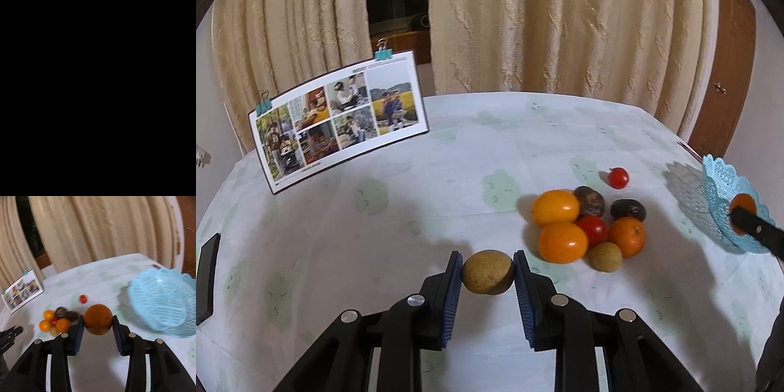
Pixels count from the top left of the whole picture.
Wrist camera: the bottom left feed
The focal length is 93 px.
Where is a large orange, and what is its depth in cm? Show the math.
Location: (98, 318)
Edges: (83, 319), (112, 319)
Span in the image = 112 - 83 = 29 px
True span ≈ 3.6 cm
Distance = focal length × true span / span in the image = 93 × 3.6 / 29 = 11.5 cm
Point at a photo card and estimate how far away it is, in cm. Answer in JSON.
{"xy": [23, 292], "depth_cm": 39.3}
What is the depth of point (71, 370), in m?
0.134
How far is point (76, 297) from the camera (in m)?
0.319
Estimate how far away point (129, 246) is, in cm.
70.6
